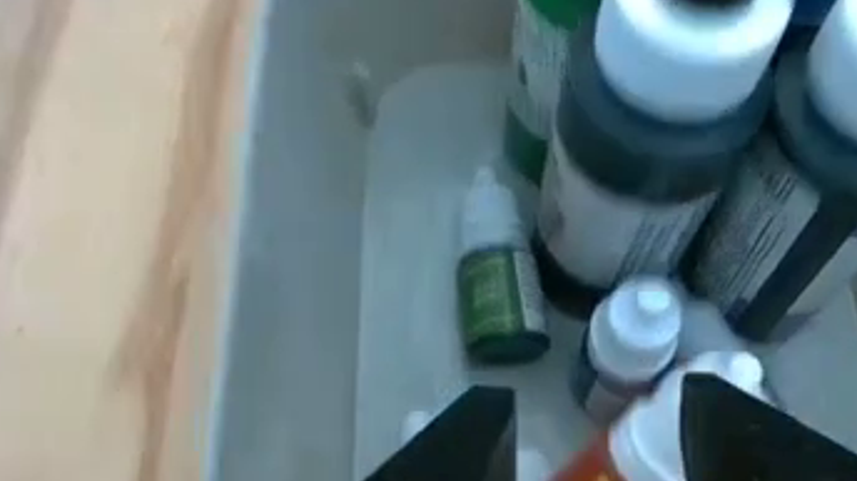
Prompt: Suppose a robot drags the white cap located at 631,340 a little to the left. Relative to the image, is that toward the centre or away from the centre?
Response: Toward the centre

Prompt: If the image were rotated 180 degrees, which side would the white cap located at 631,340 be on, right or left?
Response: Left

